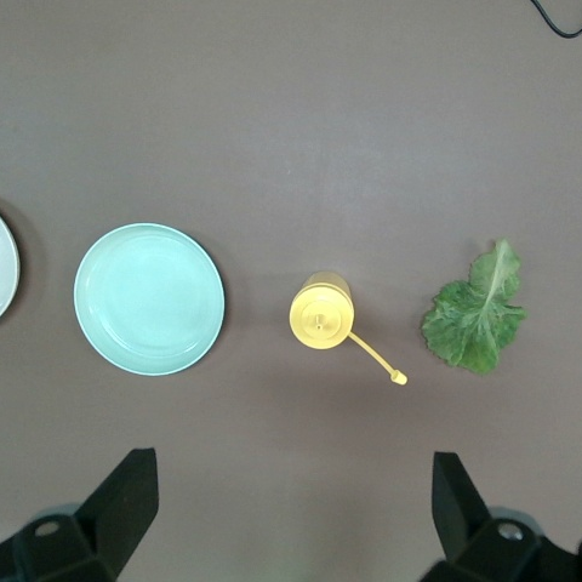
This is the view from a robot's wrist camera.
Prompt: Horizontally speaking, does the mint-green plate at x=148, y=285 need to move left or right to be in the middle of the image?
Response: Right.

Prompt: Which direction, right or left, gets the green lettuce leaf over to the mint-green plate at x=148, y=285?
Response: Left.

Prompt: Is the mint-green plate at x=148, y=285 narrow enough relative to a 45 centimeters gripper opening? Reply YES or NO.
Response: YES.

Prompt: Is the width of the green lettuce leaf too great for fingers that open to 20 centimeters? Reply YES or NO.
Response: NO.

